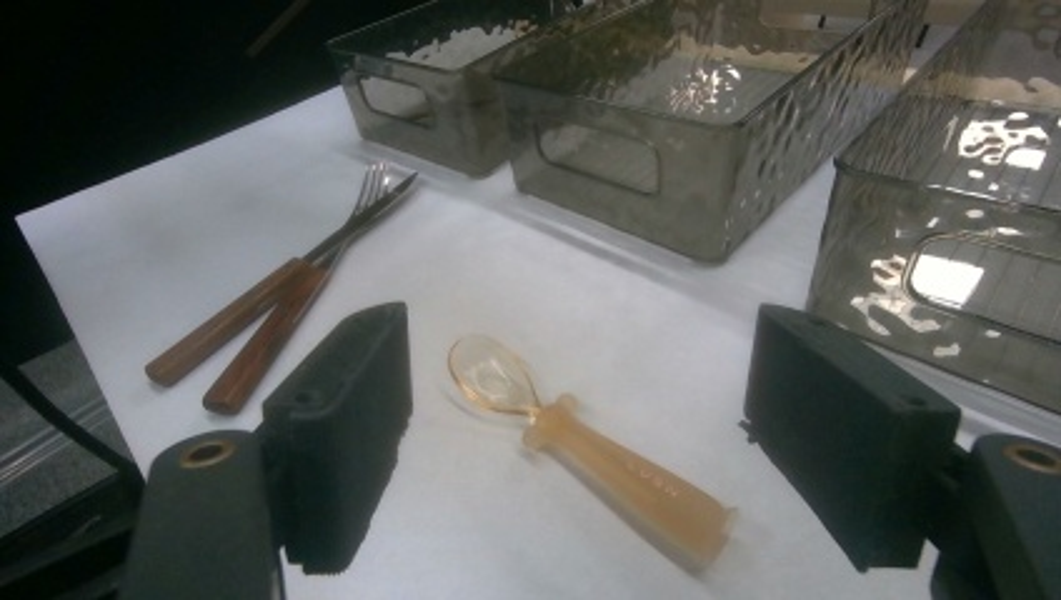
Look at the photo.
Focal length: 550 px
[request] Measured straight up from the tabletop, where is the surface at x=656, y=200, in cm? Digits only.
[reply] 3.0
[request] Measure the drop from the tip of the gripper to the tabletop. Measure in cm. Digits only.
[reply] 10.5
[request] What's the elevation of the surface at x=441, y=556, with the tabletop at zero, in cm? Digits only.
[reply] 0.0
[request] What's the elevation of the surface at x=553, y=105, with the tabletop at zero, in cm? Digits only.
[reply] 6.8
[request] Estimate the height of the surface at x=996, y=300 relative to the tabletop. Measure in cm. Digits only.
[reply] 4.2
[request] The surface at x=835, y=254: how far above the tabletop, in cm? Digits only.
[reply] 4.0
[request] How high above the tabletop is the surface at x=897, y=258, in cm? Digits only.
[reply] 4.7
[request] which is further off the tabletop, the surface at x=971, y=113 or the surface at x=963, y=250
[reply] surface at x=963, y=250
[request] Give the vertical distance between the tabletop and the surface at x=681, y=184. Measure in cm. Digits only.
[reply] 4.4
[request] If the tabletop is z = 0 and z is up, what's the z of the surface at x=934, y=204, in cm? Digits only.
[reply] 7.2
